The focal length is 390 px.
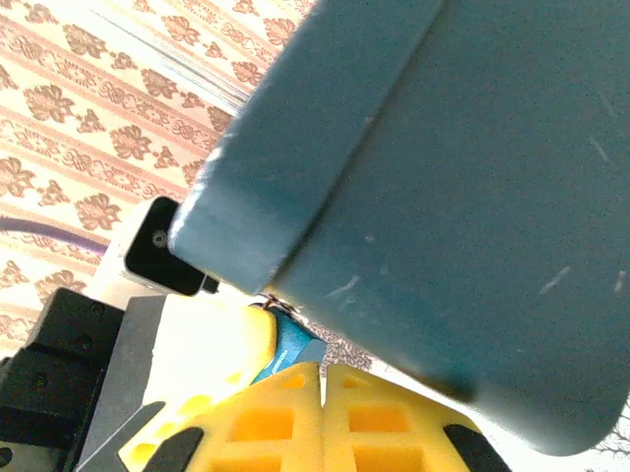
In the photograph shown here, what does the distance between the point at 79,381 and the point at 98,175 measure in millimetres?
625

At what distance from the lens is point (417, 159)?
51mm

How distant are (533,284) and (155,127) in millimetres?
787

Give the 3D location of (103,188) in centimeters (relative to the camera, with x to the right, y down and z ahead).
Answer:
(-37.7, -8.3, 67.1)

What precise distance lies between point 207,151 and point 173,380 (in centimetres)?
73.0

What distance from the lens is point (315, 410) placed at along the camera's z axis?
2.70 inches

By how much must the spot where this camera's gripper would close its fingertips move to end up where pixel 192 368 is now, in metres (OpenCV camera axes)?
(-0.037, 0.002, 0.016)

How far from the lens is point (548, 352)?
0.178 feet

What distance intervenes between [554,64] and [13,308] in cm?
74.3

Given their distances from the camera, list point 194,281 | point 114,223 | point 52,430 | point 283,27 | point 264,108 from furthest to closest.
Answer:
1. point 114,223
2. point 283,27
3. point 194,281
4. point 52,430
5. point 264,108

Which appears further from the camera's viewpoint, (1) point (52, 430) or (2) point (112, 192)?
(2) point (112, 192)

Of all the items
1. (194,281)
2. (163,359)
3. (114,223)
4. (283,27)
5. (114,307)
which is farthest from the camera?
(114,223)

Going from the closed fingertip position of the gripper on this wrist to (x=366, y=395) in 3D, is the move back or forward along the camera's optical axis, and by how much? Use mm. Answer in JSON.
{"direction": "back", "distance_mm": 20}

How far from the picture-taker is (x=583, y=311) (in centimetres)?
5.4

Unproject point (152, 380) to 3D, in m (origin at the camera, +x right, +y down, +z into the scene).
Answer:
(-0.047, 0.041, 0.108)

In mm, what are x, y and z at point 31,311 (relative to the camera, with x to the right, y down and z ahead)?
(-450, 119, 596)

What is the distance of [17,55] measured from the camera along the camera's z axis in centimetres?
62.3

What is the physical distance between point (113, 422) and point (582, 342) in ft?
0.39

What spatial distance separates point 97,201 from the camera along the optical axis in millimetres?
663

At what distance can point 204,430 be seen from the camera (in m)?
0.06

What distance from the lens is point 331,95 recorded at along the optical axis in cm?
4.9

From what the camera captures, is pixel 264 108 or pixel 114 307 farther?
pixel 114 307

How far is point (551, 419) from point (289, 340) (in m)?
0.07

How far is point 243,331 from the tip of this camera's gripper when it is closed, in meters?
0.03

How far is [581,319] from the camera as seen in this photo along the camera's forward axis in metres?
0.05

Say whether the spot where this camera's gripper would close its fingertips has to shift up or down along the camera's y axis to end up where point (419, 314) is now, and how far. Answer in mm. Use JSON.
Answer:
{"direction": "up", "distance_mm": 25}

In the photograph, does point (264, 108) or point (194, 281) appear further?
point (194, 281)
